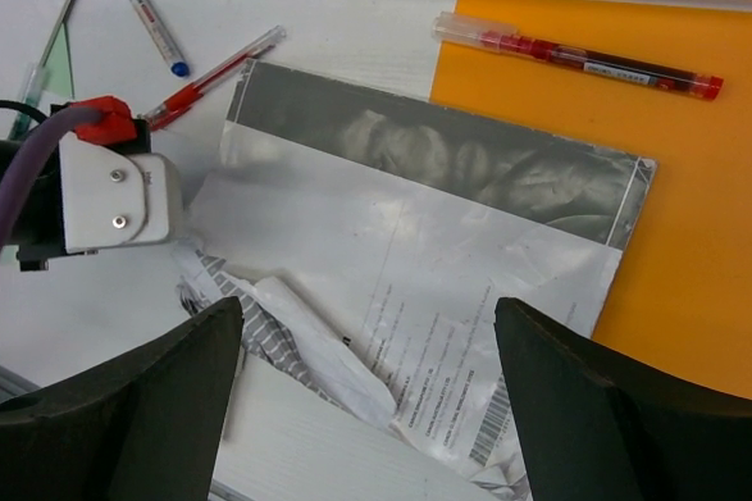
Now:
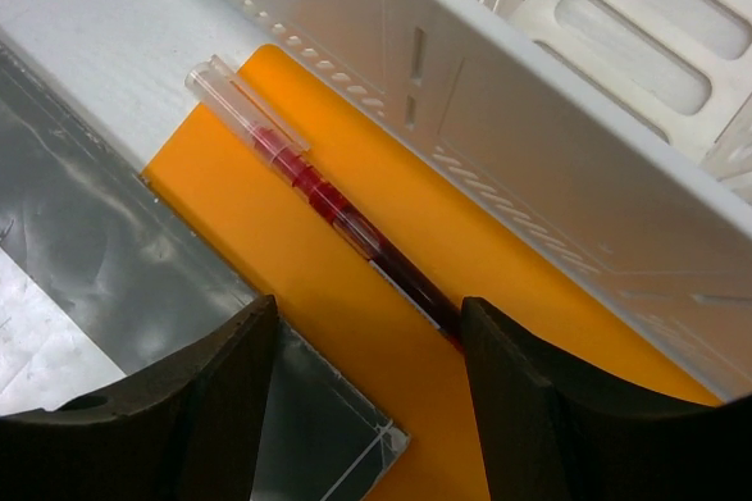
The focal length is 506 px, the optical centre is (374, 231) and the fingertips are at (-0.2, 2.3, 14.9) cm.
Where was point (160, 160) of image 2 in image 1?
[435, 88]
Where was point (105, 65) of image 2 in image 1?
[382, 59]
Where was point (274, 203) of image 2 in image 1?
[510, 70]
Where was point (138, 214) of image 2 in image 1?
[441, 120]
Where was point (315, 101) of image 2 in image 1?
[505, 3]
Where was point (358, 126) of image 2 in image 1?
[537, 1]
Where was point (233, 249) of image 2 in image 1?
[496, 113]
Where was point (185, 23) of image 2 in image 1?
[412, 12]
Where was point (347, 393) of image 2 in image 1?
[600, 152]
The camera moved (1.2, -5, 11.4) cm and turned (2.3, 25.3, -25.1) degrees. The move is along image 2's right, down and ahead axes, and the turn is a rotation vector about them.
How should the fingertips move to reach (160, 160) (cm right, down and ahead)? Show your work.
Same point in image 1: (435, 88)
Lens distortion: small
With the camera's turn undone = (435, 88) rotated by (-2.3, -25.3, 25.1) degrees = (266, 97)
Shift in x = 266 − 160 = 106 px
Pixels from centre = 266 − 374 = -108 px
Depth = (focal length × move right − pixels from centre × move ahead) / shift = (506 × 1.2 − (-108) × 11.4) / 106 = (607.2 − (-1231.2)) / 106 = 1838.4 / 106 = 17.3 cm
Right of the camera = (x − centre x) × depth / focal length = (160 − 374) × 17.3 / 506 = -7.3 cm
Down from the camera = (y − centre y) × depth / focal length = (160 − 231) × 17.3 / 506 = -2.4 cm
From the fingertips = (right, down, depth) − fingertips = (-7.3, -2.4, 17.3) − (-0.2, 2.3, 14.9) = (-7.1, -4.7, 2.4) cm
Between the fingers? no
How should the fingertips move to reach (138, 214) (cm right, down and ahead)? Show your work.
Same point in image 1: (441, 120)
Lens distortion: small
With the camera's turn undone = (441, 120) rotated by (-2.3, -25.3, 25.1) degrees = (258, 129)
Shift in x = 258 − 138 = 120 px
Pixels from centre = 258 − 374 = -116 px
Depth = (focal length × move right − pixels from centre × move ahead) / shift = (506 × 1.2 − (-116) × 11.4) / 120 = (607.2 − (-1322.4)) / 120 = 1929.6 / 120 = 16.1 cm
Right of the camera = (x − centre x) × depth / focal length = (138 − 374) × 16.1 / 506 = -7.5 cm
Down from the camera = (y − centre y) × depth / focal length = (214 − 231) × 16.1 / 506 = -0.5 cm
From the fingertips = (right, down, depth) − fingertips = (-7.5, -0.5, 16.1) − (-0.2, 2.3, 14.9) = (-7.3, -2.8, 1.2) cm
Between the fingers? no
